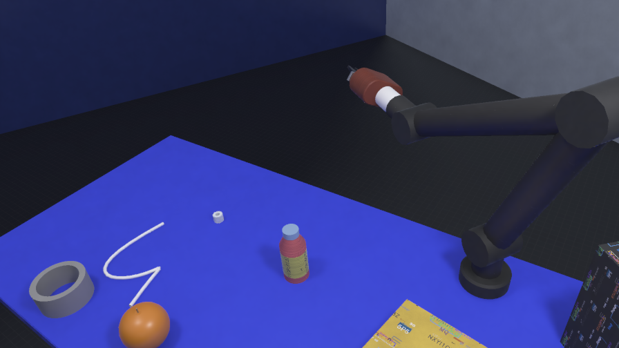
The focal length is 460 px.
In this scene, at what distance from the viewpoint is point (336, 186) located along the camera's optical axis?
8.573 ft

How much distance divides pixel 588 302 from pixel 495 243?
0.148 m

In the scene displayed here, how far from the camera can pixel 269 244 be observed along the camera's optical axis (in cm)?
96.2

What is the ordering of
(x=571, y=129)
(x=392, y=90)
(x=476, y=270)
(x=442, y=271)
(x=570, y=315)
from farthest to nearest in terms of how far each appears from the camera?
1. (x=392, y=90)
2. (x=442, y=271)
3. (x=476, y=270)
4. (x=570, y=315)
5. (x=571, y=129)

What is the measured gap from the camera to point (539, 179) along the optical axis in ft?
1.978

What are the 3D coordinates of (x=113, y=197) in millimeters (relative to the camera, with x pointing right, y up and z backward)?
(-489, -60, -1142)

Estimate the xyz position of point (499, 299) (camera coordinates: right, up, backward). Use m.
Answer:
(0.334, -0.220, -0.802)

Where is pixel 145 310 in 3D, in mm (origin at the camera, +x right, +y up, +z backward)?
(-270, -224, -752)

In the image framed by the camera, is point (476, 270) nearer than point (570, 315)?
No

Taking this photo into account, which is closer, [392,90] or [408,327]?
[408,327]

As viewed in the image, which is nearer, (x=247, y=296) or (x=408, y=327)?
(x=408, y=327)

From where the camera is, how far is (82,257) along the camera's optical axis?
0.975 meters

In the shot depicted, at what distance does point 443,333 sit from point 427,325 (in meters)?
0.025

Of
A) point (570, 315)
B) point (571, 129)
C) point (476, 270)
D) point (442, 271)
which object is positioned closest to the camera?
point (571, 129)

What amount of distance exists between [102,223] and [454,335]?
2.640ft

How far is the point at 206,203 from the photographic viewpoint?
109.3 centimetres

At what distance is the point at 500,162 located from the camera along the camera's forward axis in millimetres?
2676

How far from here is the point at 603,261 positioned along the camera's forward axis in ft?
1.963

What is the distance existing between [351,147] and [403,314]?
7.392 feet

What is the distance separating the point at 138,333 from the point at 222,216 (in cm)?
34.6

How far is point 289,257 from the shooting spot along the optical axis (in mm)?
828

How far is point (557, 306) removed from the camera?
78.0 centimetres

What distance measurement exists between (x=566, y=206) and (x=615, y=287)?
197.0cm
